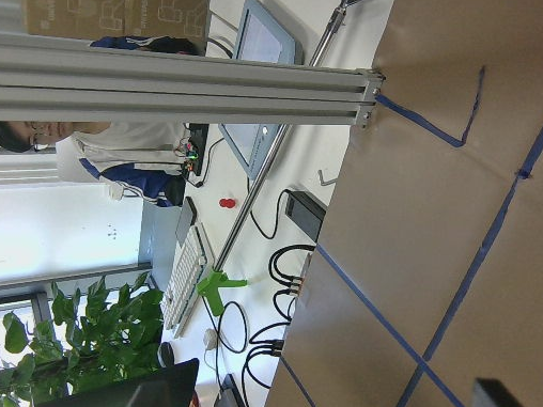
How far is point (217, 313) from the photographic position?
1125mm

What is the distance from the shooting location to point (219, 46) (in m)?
1.145

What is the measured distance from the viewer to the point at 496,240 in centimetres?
48.0

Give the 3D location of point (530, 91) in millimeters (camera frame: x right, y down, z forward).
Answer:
(231, -100, 441)

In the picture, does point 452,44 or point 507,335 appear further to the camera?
point 452,44

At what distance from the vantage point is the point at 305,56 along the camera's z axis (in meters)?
0.857

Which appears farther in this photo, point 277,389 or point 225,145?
point 225,145

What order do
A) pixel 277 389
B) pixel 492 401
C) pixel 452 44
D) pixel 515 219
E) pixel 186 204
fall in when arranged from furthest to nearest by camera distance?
pixel 186 204, pixel 277 389, pixel 452 44, pixel 515 219, pixel 492 401

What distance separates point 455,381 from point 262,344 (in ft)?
1.627

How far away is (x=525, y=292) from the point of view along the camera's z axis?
458 millimetres

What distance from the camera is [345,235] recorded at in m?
0.680

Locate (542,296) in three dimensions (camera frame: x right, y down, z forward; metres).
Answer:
(0.245, 0.084, 0.444)

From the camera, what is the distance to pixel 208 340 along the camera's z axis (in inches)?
51.33

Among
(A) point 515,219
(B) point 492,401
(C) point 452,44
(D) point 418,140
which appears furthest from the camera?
(D) point 418,140

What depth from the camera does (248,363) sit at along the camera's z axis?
3.504ft

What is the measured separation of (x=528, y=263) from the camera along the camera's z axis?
453mm

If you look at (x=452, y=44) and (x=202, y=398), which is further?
(x=202, y=398)

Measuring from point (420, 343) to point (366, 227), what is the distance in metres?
0.158

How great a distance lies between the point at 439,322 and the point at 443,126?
0.215m

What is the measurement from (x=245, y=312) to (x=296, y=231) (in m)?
0.312

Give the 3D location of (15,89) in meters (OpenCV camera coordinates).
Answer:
(-0.209, -0.093, 0.410)

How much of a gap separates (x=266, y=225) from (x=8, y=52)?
67.0cm

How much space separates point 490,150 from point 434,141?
0.230 ft
